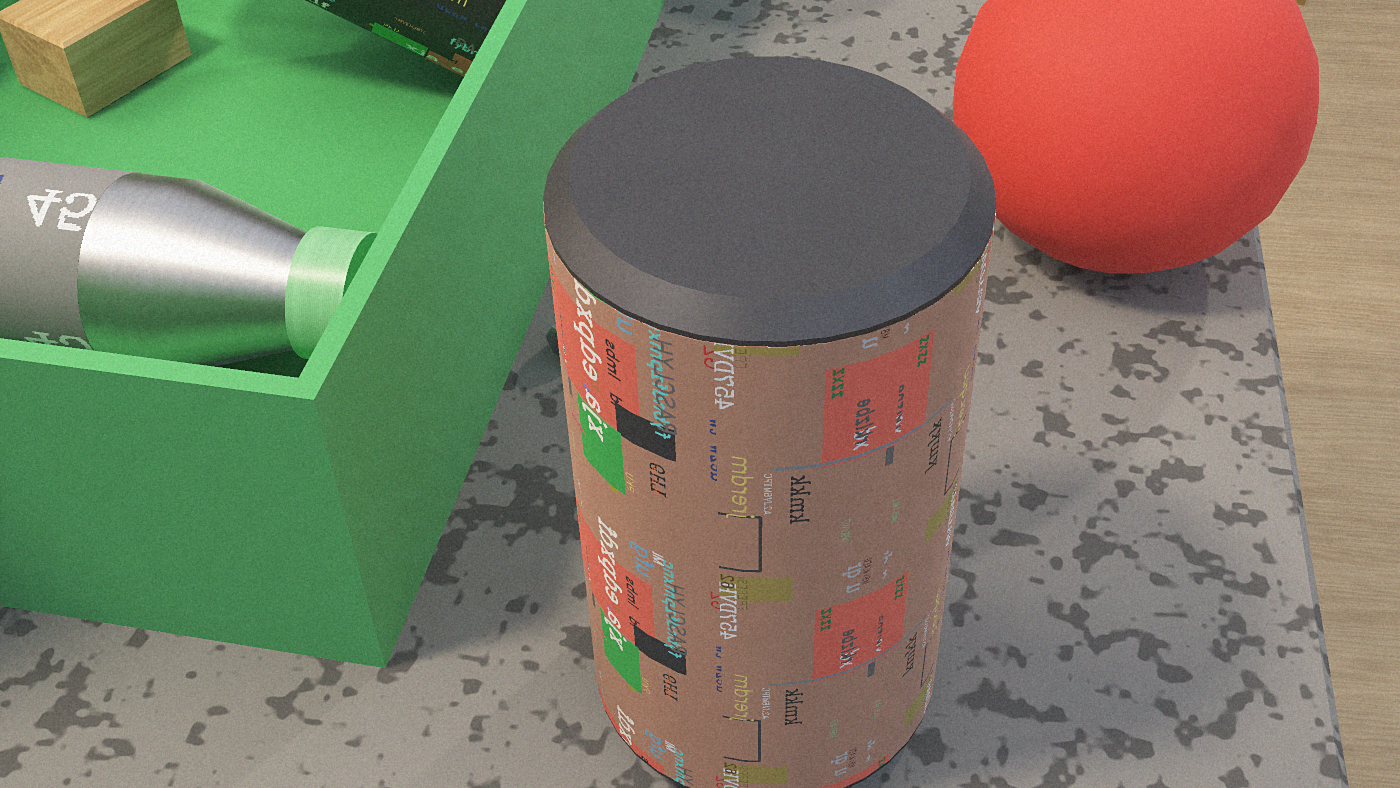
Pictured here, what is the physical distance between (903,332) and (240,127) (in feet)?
0.941

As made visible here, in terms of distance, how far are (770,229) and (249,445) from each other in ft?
0.360

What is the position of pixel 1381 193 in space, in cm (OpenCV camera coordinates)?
(66.2, -19.5, 157.7)

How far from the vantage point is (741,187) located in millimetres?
231

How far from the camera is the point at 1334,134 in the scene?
5.404 feet

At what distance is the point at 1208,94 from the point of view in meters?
0.347

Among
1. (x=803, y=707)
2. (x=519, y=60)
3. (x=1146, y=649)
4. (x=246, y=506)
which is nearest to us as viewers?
(x=803, y=707)

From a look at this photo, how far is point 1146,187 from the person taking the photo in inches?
13.98

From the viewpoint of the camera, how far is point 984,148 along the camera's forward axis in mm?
376

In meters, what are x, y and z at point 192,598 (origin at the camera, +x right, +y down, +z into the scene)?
(-0.100, 0.040, 0.319)

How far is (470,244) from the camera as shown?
1.119ft

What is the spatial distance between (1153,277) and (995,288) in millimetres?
40

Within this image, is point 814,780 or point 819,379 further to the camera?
point 814,780

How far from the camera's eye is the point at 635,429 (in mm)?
235

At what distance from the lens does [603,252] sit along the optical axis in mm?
222

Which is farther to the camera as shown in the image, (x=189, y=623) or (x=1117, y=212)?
(x=1117, y=212)

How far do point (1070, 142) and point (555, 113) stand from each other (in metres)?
0.123

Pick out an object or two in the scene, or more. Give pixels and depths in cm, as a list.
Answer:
- bottle (161,267): 34.9 cm
